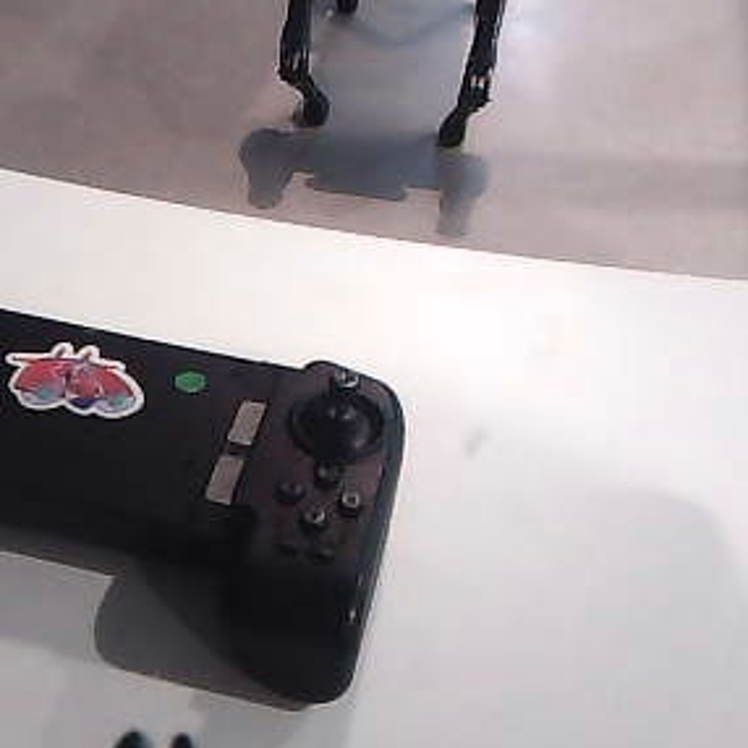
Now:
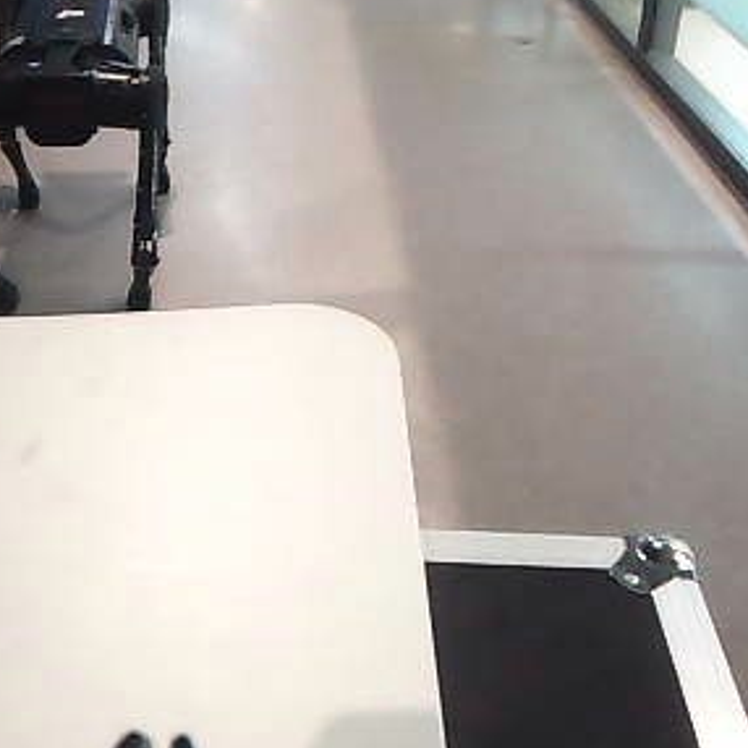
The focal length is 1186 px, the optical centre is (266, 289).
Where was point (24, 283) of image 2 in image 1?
[336, 98]
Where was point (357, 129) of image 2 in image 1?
out of view
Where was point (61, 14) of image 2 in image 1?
out of view
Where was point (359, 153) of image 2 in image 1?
out of view
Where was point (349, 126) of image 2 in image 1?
out of view
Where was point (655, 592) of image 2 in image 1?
out of view
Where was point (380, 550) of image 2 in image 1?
out of view
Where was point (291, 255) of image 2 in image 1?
[623, 104]
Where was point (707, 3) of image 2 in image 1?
out of view
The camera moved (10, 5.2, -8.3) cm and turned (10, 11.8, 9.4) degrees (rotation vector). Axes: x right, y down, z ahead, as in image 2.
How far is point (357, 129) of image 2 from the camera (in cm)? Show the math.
Match in image 1: out of view, so can't triangulate
Estimated depth ~ 269.4 cm
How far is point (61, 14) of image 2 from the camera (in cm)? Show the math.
Match in image 1: out of view, so can't triangulate
Estimated depth ~ 194.6 cm
